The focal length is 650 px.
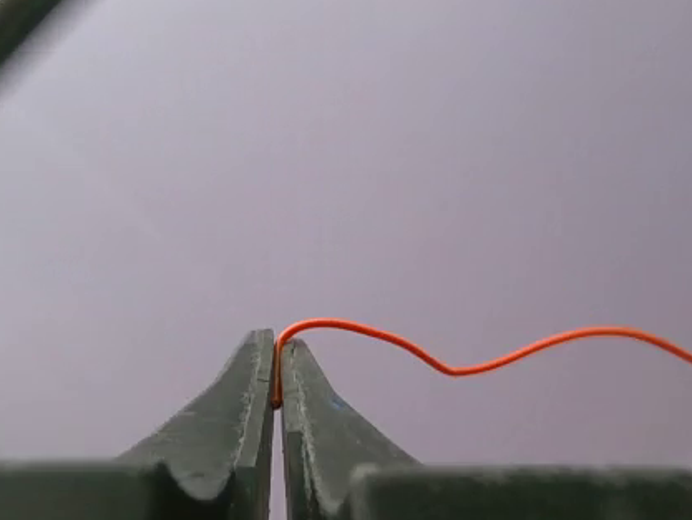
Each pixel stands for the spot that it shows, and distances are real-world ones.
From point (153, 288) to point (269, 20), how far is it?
1.019ft

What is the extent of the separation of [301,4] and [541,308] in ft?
1.358

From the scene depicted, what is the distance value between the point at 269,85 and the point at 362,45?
4.26 inches

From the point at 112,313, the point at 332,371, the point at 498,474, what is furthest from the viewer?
the point at 332,371

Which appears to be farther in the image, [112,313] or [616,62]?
[616,62]

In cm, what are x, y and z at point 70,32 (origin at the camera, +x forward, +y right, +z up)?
(67.7, -29.6, 24.5)

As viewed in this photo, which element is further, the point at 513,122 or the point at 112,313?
the point at 513,122

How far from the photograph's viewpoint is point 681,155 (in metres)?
0.735

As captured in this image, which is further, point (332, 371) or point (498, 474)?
point (332, 371)

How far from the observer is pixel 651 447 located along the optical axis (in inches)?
28.17

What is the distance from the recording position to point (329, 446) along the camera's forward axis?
82mm

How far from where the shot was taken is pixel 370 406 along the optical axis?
70.6 centimetres

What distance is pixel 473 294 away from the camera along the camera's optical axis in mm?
705

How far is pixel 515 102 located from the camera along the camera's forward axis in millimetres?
716

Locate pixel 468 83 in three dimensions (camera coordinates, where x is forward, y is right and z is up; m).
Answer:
(0.712, 0.130, 0.188)

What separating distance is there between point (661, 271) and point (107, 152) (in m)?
0.604

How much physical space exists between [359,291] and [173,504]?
25.76 inches

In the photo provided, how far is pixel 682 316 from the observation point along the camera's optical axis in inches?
28.55

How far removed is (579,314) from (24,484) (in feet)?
2.415

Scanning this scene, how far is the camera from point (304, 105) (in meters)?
0.692

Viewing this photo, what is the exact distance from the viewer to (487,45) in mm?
716

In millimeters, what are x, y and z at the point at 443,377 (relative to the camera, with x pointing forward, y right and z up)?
(712, 104, -127)

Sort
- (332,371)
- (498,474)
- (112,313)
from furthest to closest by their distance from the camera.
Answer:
(332,371)
(112,313)
(498,474)
